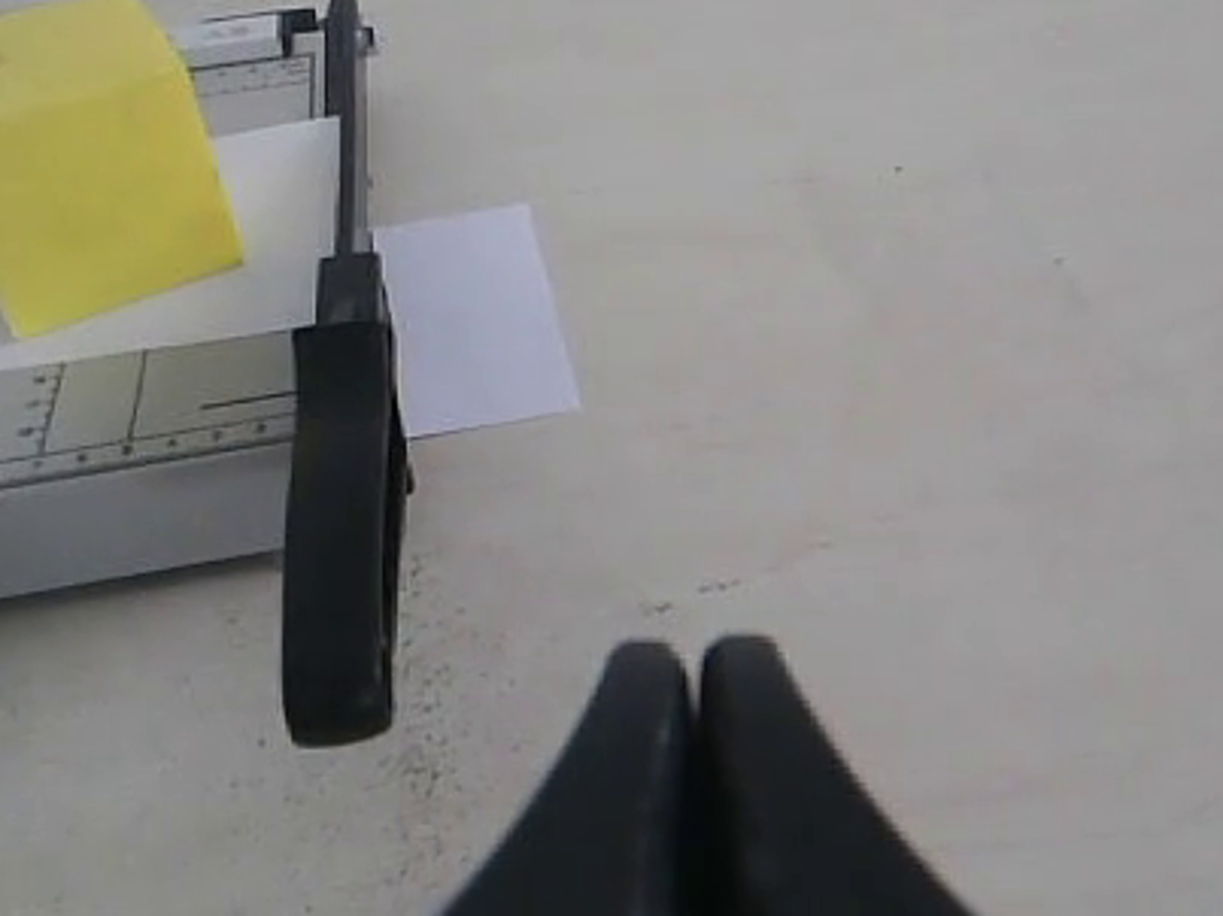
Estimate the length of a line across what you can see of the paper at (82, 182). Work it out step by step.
Actual size ≈ 8.0 cm
Opposite edges: (25, 10), (122, 300)
Size in pixels = √((122 − 25)² + (300 − 10)²) = 306 px
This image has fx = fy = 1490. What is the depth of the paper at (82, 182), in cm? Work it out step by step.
Distance = focal length × actual size / size in pixels = 1490 × 8.0 / 306 = 39.0 cm
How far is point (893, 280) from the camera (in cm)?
43.6
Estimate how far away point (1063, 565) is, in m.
0.34
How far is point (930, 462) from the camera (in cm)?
37.5
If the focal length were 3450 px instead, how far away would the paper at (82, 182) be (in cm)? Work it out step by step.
Distance = focal length × actual size / size in pixels = 3450 × 8.0 / 306 = 90.2 cm
